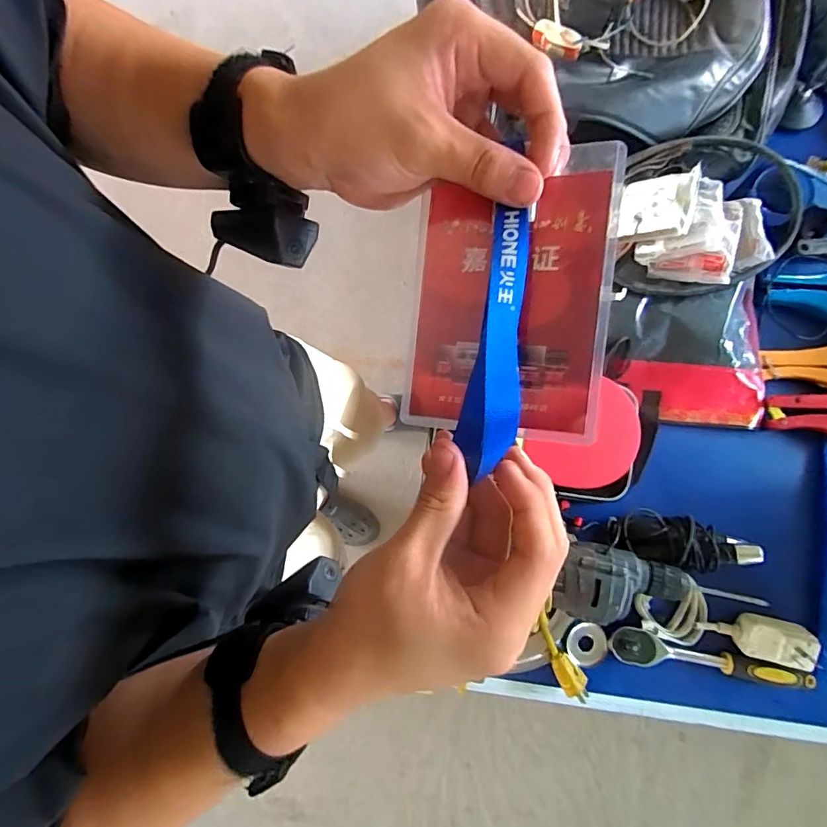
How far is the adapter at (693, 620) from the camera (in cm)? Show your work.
Opposite edges: (634, 598), (821, 648)
Real size ≈ 23.4 cm
Size in the image = √((821 − 634)² + (648 − 598)²) = 194 px
Focal length ≈ 480 px
Distance = focal length × real size ÷ size in the image = 480 × 23.4 ÷ 194 = 57.9 cm
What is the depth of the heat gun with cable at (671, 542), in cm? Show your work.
Opposite edges: (608, 519), (760, 564)
Real size ≈ 19.3 cm
Size in the image = √((760 − 608)² + (564 − 519)²) = 159 px
Distance = focal length × real size ÷ size in the image = 480 × 19.3 ÷ 159 = 58.3 cm
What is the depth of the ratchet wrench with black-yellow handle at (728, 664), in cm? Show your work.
Opposite edges: (610, 640), (811, 689)
Real size ≈ 24.8 cm
Size in the image = √((811 − 610)² + (689 − 640)²) = 207 px
Distance = focal length × real size ÷ size in the image = 480 × 24.8 ÷ 207 = 57.5 cm
